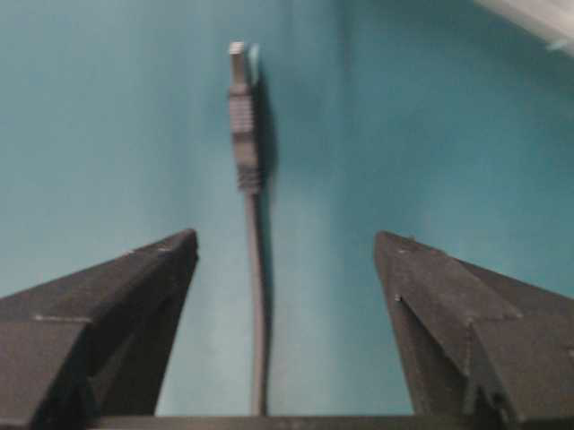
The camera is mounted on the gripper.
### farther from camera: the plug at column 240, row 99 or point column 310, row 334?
Looking at the plug at column 240, row 99 and point column 310, row 334, the one further back is point column 310, row 334.

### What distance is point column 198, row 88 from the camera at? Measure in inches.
From the lens, point column 198, row 88 is about 7.6 in away.

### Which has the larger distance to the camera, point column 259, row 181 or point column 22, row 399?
Ranking point column 259, row 181 and point column 22, row 399 by depth, the farther comes out as point column 259, row 181.

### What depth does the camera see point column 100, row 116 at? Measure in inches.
The camera sees point column 100, row 116 at a depth of 7.9 in.

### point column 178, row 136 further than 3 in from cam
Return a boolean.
true

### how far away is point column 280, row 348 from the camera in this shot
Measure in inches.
The photo places point column 280, row 348 at a depth of 8.6 in.

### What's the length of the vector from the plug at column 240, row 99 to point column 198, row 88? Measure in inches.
distance from the plug at column 240, row 99 to point column 198, row 88 is roughly 0.7 in

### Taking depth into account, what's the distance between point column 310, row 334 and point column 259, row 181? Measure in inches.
The straight-line distance between point column 310, row 334 and point column 259, row 181 is 2.4 in.

